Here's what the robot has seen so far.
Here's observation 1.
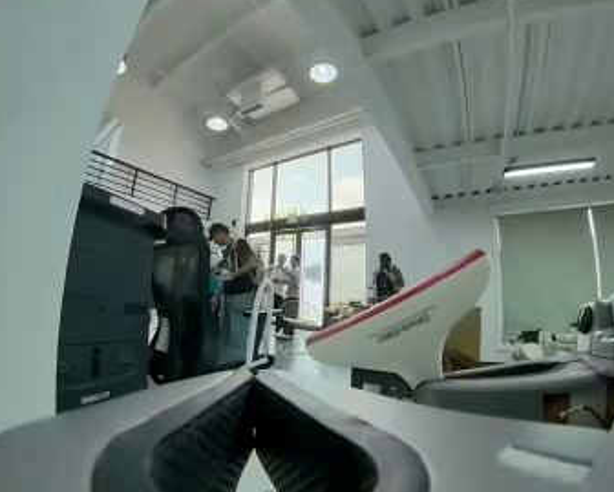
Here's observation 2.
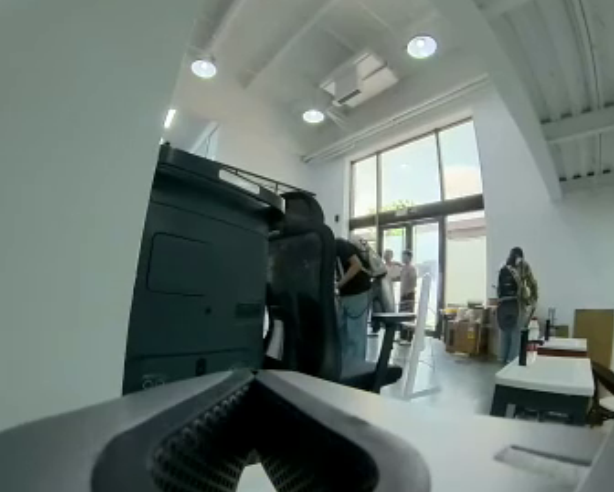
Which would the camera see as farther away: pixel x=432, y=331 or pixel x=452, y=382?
From the camera's viewpoint, the farther of pixel x=432, y=331 and pixel x=452, y=382 is pixel x=432, y=331.

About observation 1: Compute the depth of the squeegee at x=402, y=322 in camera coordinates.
The camera sees the squeegee at x=402, y=322 at a depth of 0.19 m.

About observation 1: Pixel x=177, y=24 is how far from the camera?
The depth of pixel x=177, y=24 is 3.74 m.

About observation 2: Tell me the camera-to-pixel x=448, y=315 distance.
The estimated depth of pixel x=448, y=315 from the camera is 4.18 m.

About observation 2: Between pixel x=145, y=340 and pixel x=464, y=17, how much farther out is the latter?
With pixel x=145, y=340 set to zero depth, pixel x=464, y=17 sits at 2.61 m.

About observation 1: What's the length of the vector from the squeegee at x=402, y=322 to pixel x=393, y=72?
Going straight from the squeegee at x=402, y=322 to pixel x=393, y=72 covers 2.45 m.

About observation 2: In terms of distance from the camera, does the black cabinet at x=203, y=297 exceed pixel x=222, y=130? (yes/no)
No

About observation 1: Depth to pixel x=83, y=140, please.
Pixel x=83, y=140 appears at a camera distance of 0.23 m.

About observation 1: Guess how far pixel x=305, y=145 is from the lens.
The distance from the camera to pixel x=305, y=145 is 6.00 m.

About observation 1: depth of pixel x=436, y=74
Pixel x=436, y=74 is at a depth of 2.04 m.

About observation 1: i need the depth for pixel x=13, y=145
The range from the camera to pixel x=13, y=145 is 0.17 m.

